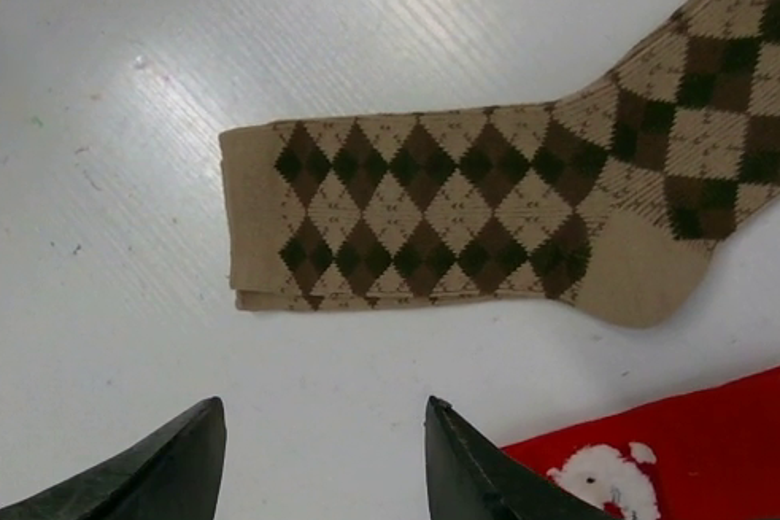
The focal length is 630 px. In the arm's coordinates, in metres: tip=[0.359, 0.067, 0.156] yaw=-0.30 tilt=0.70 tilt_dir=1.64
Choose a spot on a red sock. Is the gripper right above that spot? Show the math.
Red sock: pixel (693, 466)
Spot straight below the gripper: (428, 309)
Error right in the picture: about 0.114 m
Error up in the picture: about -0.060 m
Picture right, in the arm's axes = (cos(yaw), sin(yaw)) = (cos(-0.30), sin(-0.30)) = (0.955, -0.296)
Picture up, in the arm's axes = (-sin(yaw), cos(yaw)) = (0.296, 0.955)
Move = error right * picture right + error up * picture up = 0.114 * (0.955, -0.296) + (-0.060) * (0.296, 0.955) = (0.091, -0.091) m
Target = tip + move = (0.359, 0.067) + (0.091, -0.091) = (0.450, -0.024) m
Length of the move = sqrt(0.091^2 + (-0.091)^2) = 0.129 m
Lined up (within 0.02 m)? 0.129 >= 0.02, so no
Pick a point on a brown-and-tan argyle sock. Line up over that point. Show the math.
Brown-and-tan argyle sock: pixel (594, 201)
Spot straight below the gripper: (428, 309)
Error right in the picture: about 0.066 m
Error up in the picture: about 0.048 m
Picture right, in the arm's axes = (cos(yaw), sin(yaw)) = (cos(-0.30), sin(-0.30)) = (0.955, -0.296)
Picture up, in the arm's axes = (-sin(yaw), cos(yaw)) = (0.296, 0.955)
Move = error right * picture right + error up * picture up = 0.066 * (0.955, -0.296) + 0.048 * (0.296, 0.955) = (0.077, 0.026) m
Target = tip + move = (0.359, 0.067) + (0.077, 0.026) = (0.436, 0.093) m
Length of the move = sqrt(0.077^2 + 0.026^2) = 0.081 m
Lined up to begin with (within 0.02 m)? 0.081 >= 0.02, so no
